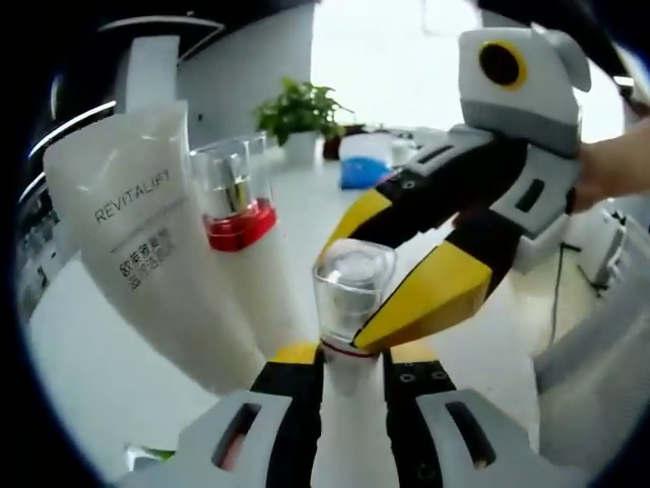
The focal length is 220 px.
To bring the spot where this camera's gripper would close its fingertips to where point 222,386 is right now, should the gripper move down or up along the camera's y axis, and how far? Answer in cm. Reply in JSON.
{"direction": "down", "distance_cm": 1.7}

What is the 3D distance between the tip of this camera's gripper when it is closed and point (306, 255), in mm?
178

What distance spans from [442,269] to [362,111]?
2.237 meters

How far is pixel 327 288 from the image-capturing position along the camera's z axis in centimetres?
7.8

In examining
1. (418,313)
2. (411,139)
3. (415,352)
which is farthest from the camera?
(411,139)

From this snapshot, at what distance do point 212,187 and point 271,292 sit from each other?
0.207ft

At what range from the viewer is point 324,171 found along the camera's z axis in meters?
0.680

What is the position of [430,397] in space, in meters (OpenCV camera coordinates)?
(0.028, 0.049, 0.056)

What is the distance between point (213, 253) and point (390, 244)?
82mm

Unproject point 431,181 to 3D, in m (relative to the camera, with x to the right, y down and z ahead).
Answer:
(0.041, -0.033, 0.094)

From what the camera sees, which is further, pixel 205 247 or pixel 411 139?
pixel 411 139

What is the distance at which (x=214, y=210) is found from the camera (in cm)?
8.3

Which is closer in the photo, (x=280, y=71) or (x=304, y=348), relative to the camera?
(x=304, y=348)

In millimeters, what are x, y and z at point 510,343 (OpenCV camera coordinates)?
(171, 96, 160)

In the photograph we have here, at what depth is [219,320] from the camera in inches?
3.04

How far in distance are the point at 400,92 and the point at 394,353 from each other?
2.254m

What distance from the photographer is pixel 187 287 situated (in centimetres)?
6.1

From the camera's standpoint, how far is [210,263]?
0.248 feet

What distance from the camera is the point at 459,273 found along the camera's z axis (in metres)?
0.060

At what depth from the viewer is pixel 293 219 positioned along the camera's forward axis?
1.247 ft

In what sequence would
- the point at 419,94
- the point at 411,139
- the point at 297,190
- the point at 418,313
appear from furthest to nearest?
the point at 419,94
the point at 411,139
the point at 297,190
the point at 418,313

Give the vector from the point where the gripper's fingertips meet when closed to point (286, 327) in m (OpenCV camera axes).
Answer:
(-0.037, 0.002, 0.011)

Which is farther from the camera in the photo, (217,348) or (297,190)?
(297,190)

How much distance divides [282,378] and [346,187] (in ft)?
1.574

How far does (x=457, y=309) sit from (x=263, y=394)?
73mm

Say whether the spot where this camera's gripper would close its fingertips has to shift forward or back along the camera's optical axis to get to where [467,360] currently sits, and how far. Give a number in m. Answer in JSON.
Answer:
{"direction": "forward", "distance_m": 0.031}

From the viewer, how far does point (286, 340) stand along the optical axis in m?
0.139
